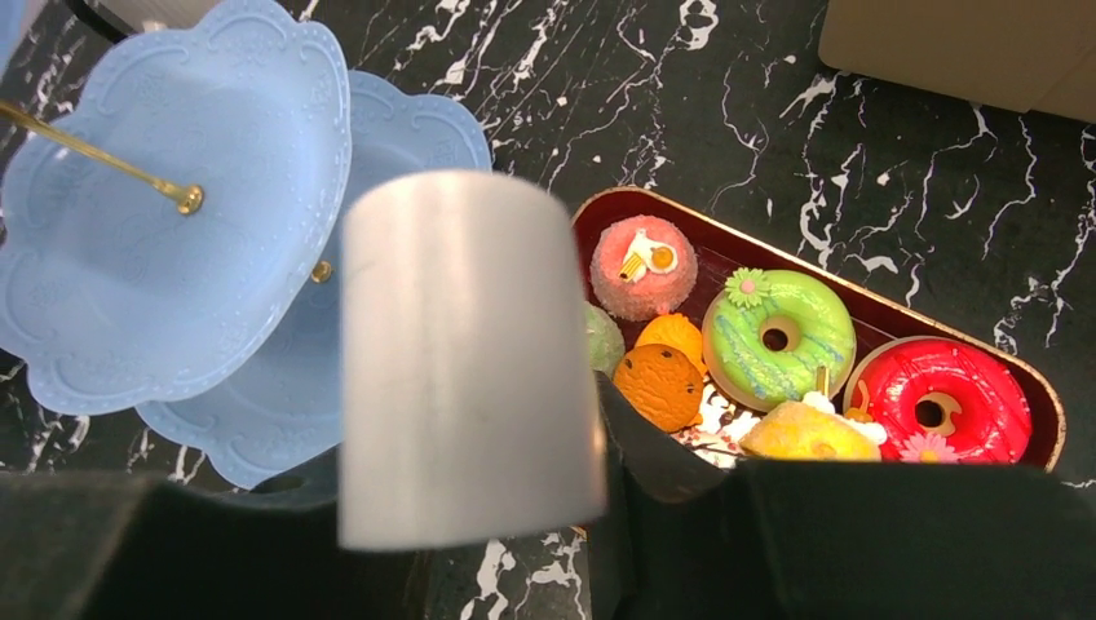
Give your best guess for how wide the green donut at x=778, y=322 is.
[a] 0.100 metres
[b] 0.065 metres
b

